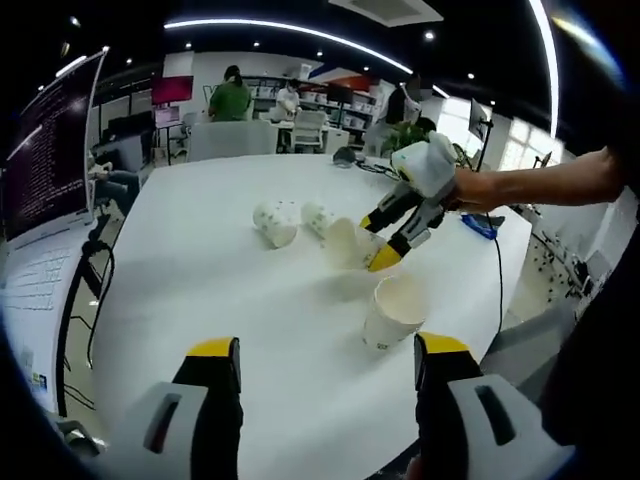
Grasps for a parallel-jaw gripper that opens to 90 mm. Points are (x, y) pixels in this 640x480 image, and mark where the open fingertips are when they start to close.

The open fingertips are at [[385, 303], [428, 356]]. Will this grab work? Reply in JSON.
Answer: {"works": false, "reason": "finger_hits_object"}

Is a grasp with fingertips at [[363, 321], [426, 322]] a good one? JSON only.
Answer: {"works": true}

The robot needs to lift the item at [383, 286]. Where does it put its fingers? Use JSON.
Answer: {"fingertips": [[366, 294], [423, 331]]}

